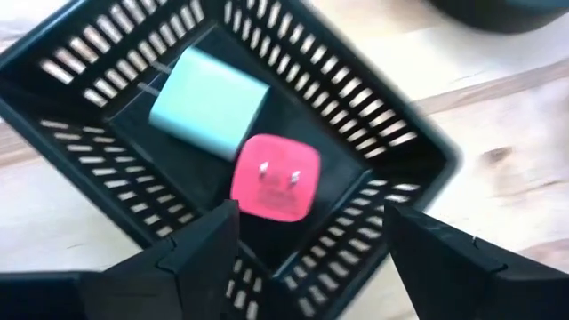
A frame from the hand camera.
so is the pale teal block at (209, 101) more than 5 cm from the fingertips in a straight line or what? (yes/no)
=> yes
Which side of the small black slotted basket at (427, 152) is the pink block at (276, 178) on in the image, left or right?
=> left
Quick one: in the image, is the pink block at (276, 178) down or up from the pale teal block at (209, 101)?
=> down
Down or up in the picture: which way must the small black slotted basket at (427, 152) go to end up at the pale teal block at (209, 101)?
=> up
